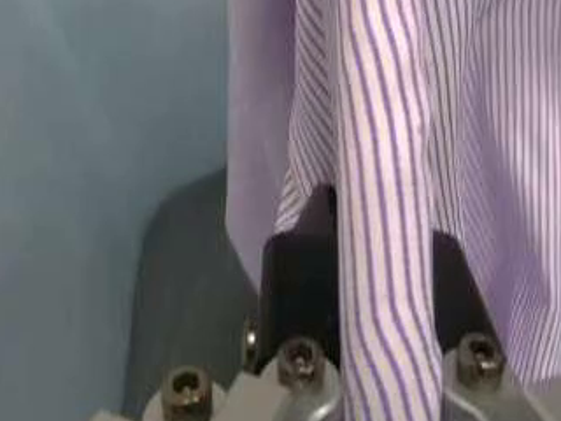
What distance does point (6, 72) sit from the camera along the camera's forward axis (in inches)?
23.86

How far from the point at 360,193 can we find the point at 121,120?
69.5 centimetres

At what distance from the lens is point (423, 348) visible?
0.098 meters

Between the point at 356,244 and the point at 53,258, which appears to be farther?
the point at 53,258

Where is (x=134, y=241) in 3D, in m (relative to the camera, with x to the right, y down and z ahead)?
(-0.208, 0.033, 0.816)

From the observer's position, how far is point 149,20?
0.693 meters

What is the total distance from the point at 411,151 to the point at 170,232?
0.743 meters

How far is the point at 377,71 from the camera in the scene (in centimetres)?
10.4

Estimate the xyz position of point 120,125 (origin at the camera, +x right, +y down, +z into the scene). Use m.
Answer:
(-0.211, -0.084, 0.759)

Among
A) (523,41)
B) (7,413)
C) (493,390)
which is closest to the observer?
(493,390)

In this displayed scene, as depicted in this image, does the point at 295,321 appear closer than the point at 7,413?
Yes

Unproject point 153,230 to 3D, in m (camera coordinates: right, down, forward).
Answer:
(-0.185, 0.022, 0.837)

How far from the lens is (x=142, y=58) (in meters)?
0.718

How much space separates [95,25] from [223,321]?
1.019 ft

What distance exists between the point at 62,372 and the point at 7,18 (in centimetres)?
29.2

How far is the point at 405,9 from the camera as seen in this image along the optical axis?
4.13 inches

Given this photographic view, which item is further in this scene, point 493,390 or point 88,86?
point 88,86

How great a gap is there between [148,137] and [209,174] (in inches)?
4.18

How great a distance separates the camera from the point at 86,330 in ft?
2.222

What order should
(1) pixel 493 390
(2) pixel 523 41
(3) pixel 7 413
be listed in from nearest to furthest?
(1) pixel 493 390 → (2) pixel 523 41 → (3) pixel 7 413

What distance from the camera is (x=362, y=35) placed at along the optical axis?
10.4cm

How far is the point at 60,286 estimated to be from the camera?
641 mm

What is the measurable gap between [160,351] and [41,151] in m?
0.235
